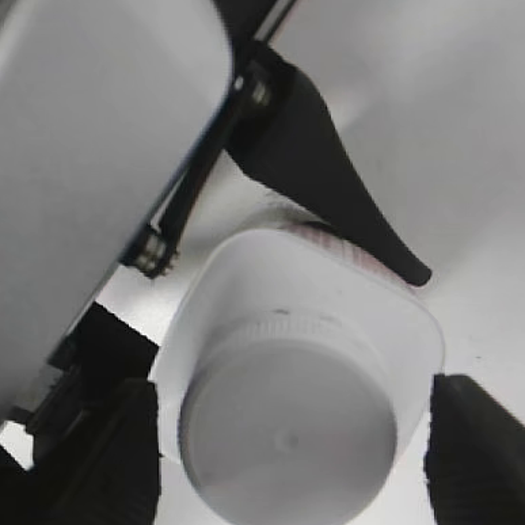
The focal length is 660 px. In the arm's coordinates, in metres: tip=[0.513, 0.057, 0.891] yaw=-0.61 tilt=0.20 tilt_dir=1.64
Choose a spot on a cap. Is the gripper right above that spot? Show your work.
Cap: pixel (284, 442)
Spot straight below the gripper: (295, 427)
Offset right in the picture ≈ -0.001 m
Offset up in the picture ≈ -0.003 m
Picture right, in the arm's axes = (cos(yaw), sin(yaw)) = (cos(-0.61), sin(-0.61)) = (0.820, -0.573)
Picture up, in the arm's axes = (-sin(yaw), cos(yaw)) = (0.573, 0.820)
Move = offset right * picture right + offset up * picture up = -0.001 * (0.820, -0.573) + (-0.003) * (0.573, 0.820) = (-0.003, -0.002) m
Target = tip + move = (0.513, 0.057) + (-0.003, -0.002) = (0.510, 0.055) m
Distance to move = sqrt((-0.003)^2 + (-0.002)^2) = 0.004 m
Lined up (within 0.02 m)? 0.004 < 0.02, so yes
